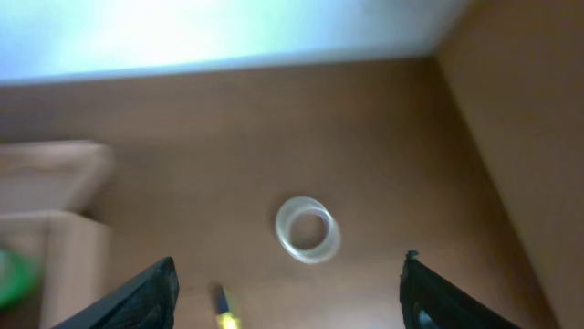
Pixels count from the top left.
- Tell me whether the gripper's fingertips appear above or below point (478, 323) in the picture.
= above
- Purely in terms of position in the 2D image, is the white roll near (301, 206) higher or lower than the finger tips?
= higher
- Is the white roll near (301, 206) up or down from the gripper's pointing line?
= down
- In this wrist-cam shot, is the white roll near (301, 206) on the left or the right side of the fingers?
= right
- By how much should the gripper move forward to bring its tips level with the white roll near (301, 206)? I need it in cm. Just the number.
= 35.3
